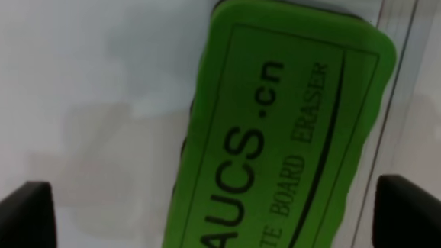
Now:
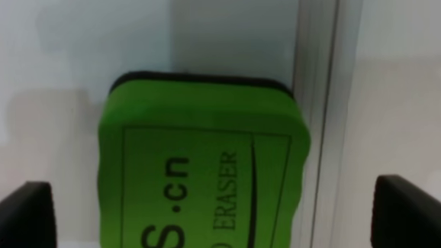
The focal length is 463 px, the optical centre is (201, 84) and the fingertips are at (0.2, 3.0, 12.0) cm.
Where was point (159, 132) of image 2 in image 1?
[263, 34]
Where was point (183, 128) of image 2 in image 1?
[285, 34]
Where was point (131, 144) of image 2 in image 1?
[236, 42]
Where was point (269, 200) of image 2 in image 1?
[348, 116]
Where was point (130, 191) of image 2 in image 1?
[225, 89]
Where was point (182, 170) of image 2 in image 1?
[275, 75]
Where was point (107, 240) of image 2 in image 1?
[193, 136]
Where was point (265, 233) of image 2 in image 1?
[338, 150]
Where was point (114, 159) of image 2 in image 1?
[218, 55]
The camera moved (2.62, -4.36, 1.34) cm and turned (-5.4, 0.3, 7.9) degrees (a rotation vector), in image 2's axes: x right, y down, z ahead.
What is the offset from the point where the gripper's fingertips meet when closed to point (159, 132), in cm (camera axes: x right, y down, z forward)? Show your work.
In image 1: (263, 34)
Lens distortion: small
Corrected for the turn = (263, 34) rotated by (5.4, -0.3, -7.9) degrees = (251, -19)
Parallax in y = -19 − 132 = -151 px
Pixels from centre = -19 − 84 = -103 px
Depth = (focal length × move down − pixels from centre × move ahead) ÷ parallax = (463 × (-4.36) − (-103) × 1.34) ÷ (-151) = (-2018.68 − (-138.02)) ÷ (-151) = -1880.66 ÷ (-151) = 12.5 cm
Right of the camera = (x − centre x) × depth ÷ focal length = (159 − 201) × 12.5 ÷ 463 = -1.1 cm
Down from the camera = (y − centre y) × depth ÷ focal length = (132 − 84) × 12.5 ÷ 463 = 1.3 cm
From the fingertips = (right, down, depth) − fingertips = (-1.1, 1.3, 12.5) − (0.2, 3.0, 12.0) = (-1.3, -1.7, 0.5) cm
Between the fingers? maybe
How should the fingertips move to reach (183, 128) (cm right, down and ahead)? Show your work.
In image 1: (285, 34)
Lens distortion: small
Corrected for the turn = (285, 34) rotated by (5.4, -0.3, -7.9) degrees = (273, -22)
Parallax in y = -22 − 128 = -150 px
Pixels from centre = -22 − 84 = -106 px
Depth = (focal length × move down − pixels from centre × move ahead) ÷ parallax = (463 × (-4.36) − (-106) × 1.34) ÷ (-150) = (-2018.68 − (-142.04)) ÷ (-150) = -1876.64 ÷ (-150) = 12.5 cm
Right of the camera = (x − centre x) × depth ÷ focal length = (183 − 201) × 12.5 ÷ 463 = -0.5 cm
Down from the camera = (y − centre y) × depth ÷ focal length = (128 − 84) × 12.5 ÷ 463 = 1.2 cm
From the fingertips = (right, down, depth) − fingertips = (-0.5, 1.2, 12.5) − (0.2, 3.0, 12.0) = (-0.7, -1.8, 0.5) cm
Between the fingers? maybe
